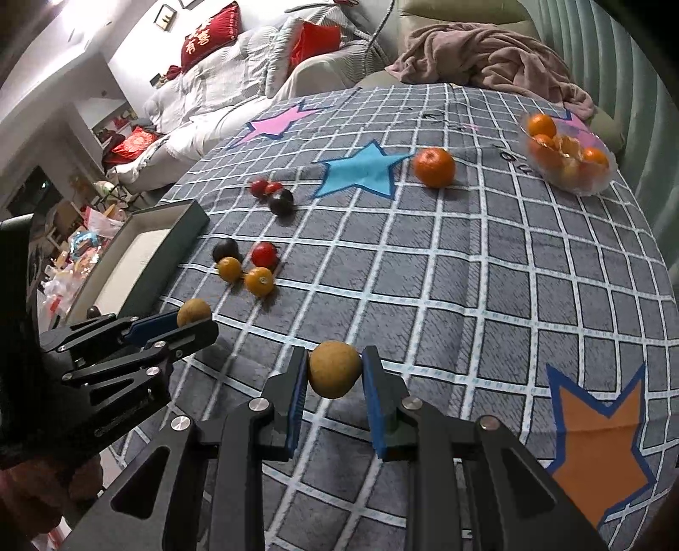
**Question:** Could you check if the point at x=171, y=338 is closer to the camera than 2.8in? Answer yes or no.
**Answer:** No

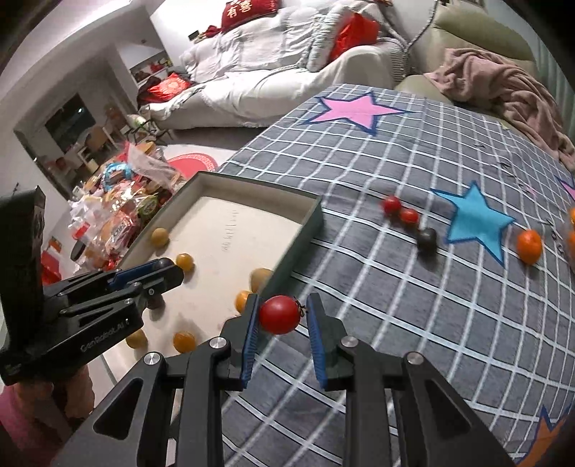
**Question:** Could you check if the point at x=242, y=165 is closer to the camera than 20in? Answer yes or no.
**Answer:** Yes

